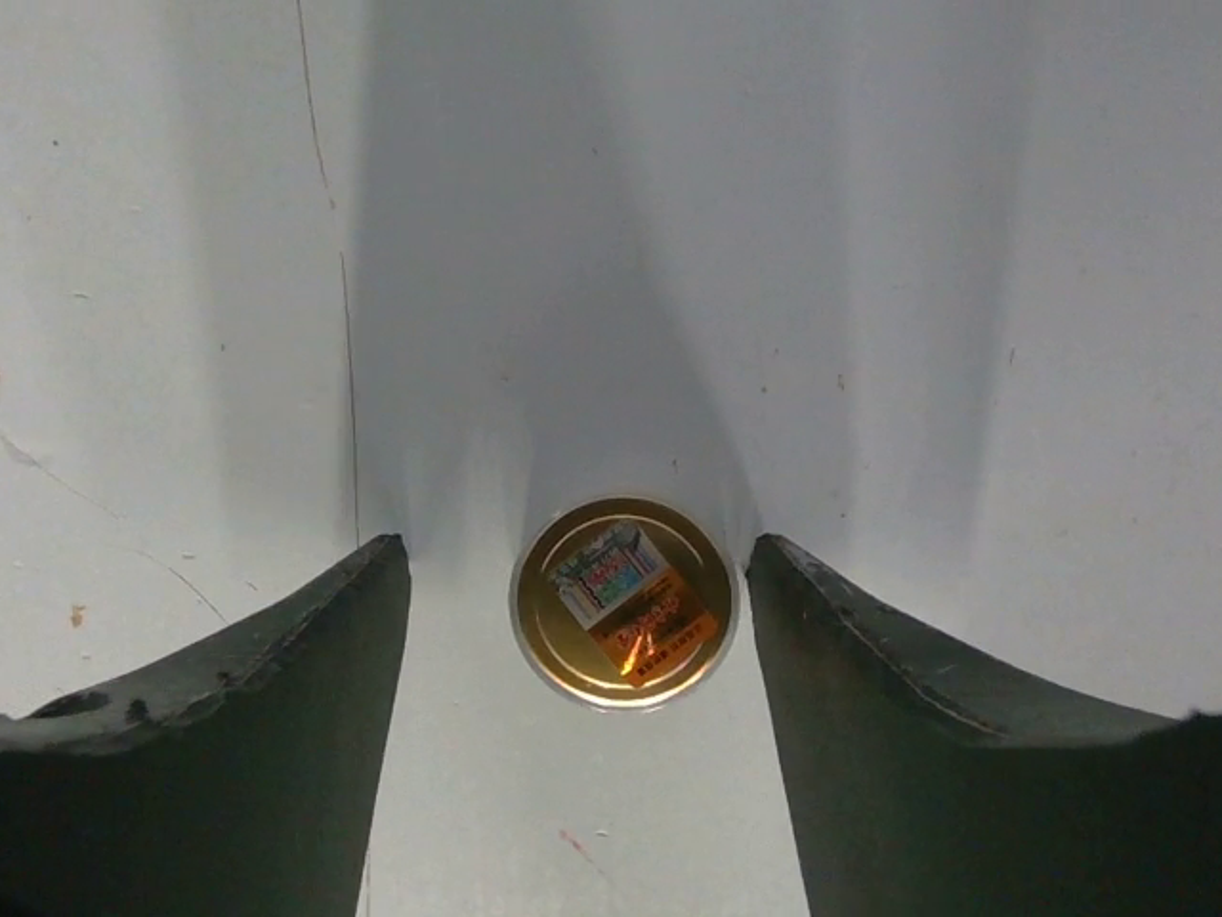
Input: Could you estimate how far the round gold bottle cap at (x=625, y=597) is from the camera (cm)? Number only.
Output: 13.9
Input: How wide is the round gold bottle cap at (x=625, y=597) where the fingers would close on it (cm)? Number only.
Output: 3.7
